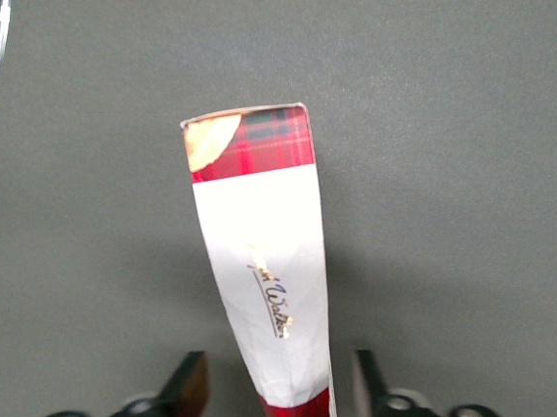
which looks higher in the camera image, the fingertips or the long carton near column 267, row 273 the long carton near column 267, row 273
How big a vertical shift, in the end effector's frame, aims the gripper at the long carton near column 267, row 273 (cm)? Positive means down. -4.9
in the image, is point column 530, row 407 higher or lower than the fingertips lower
